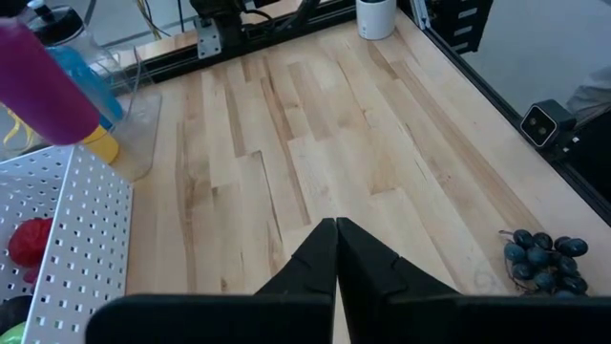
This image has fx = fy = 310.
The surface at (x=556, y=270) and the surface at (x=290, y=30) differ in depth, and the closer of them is the surface at (x=556, y=270).
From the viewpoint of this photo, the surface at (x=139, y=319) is 0.035 m away.
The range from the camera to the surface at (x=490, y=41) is 1.750 m.
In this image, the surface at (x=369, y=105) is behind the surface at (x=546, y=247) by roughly 0.199 m.
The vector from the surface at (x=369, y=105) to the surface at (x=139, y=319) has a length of 0.512 m.
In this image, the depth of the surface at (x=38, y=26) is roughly 0.409 m.
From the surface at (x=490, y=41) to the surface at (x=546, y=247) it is 1.842 m.
